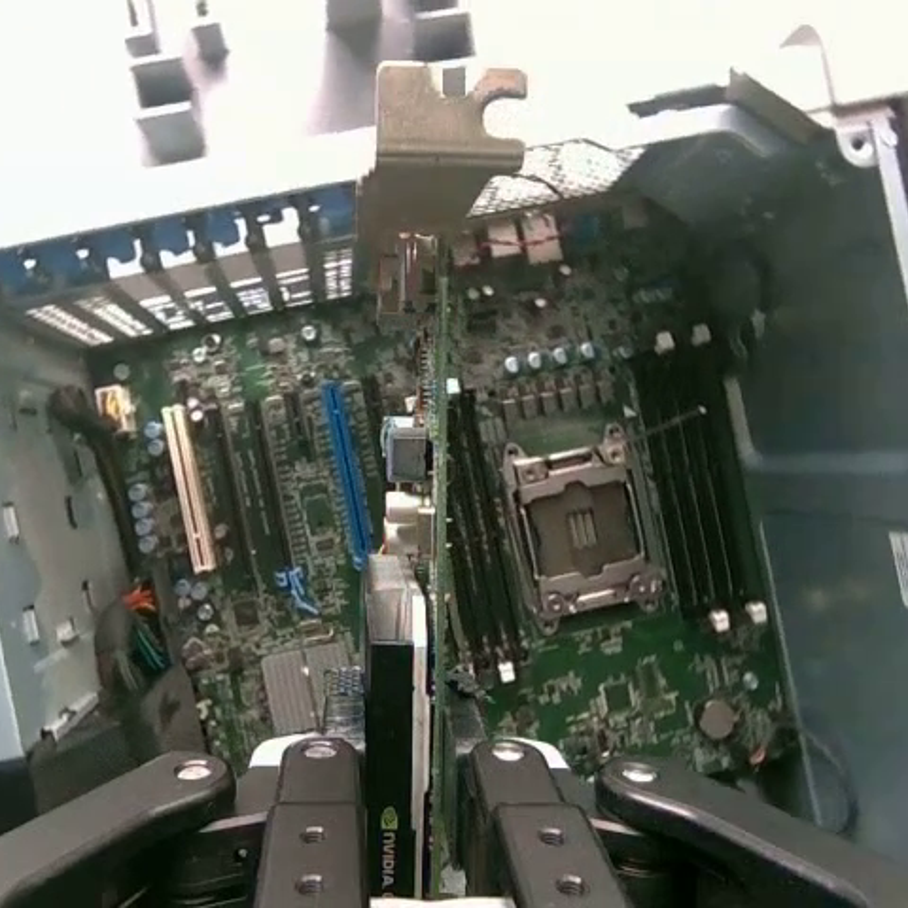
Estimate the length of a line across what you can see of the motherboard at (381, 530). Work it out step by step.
Physical size ≈ 32.0 cm
Edge pixels: (140, 570), (737, 473)
Size in the image = sqrt((737 - 140)^2 + (570 - 473)^2) = 605 px
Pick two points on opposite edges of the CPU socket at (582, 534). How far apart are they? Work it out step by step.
Physical size ≈ 8.4 cm
Edge pixels: (563, 452), (600, 608)
Size in the image = sqrt((600 - 563)^2 + (608 - 452)^2) = 160 px
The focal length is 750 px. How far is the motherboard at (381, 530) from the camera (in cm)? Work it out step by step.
Depth = focal length * physical size / size in the image = 750 * 32.0 / 605 = 39.7 cm
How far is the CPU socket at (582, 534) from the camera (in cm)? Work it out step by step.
Depth = focal length * physical size / size in the image = 750 * 8.4 / 160 = 39.4 cm
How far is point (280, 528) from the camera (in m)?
0.381
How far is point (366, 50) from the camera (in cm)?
41.2
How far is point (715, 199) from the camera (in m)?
0.327
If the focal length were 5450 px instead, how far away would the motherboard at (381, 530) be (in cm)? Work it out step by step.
Depth = focal length * physical size / size in the image = 5450 * 32.0 / 605 = 288.3 cm
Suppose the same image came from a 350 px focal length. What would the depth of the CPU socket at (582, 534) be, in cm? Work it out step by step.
Depth = focal length * physical size / size in the image = 350 * 8.4 / 160 = 18.4 cm
